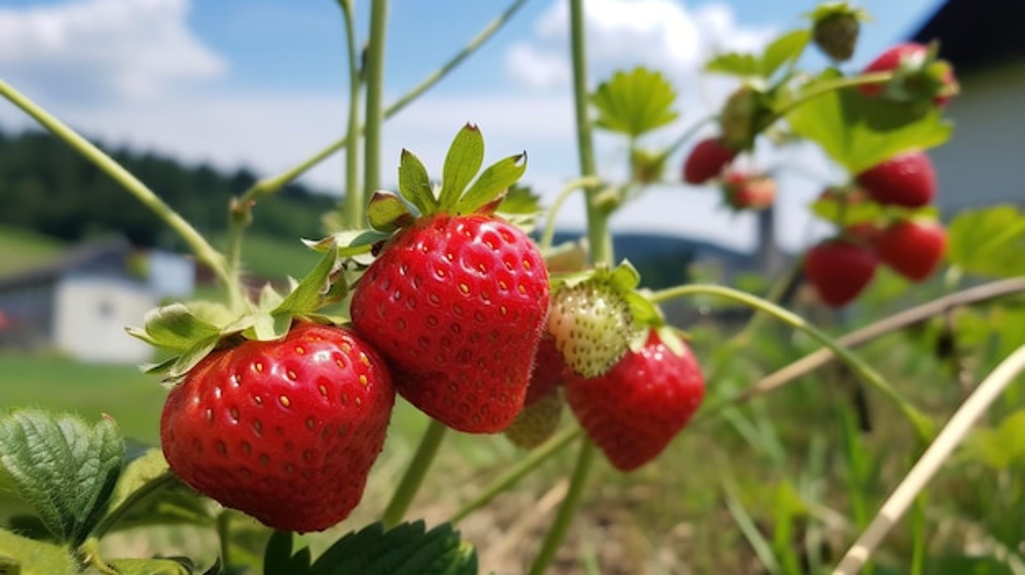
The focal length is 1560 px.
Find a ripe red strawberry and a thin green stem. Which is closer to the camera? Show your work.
Ripe red strawberry: pixel (282, 426), depth ~ 24.6 cm
Thin green stem: pixel (816, 335), depth ~ 33.1 cm
Depths: 24.6 < 33.1
Closer: ripe red strawberry
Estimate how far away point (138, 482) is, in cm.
26.3
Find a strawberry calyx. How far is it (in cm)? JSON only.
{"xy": [239, 326], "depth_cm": 25.2}
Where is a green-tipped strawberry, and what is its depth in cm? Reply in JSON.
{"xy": [456, 290], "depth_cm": 26.1}
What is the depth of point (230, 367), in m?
0.248
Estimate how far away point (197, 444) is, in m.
0.245
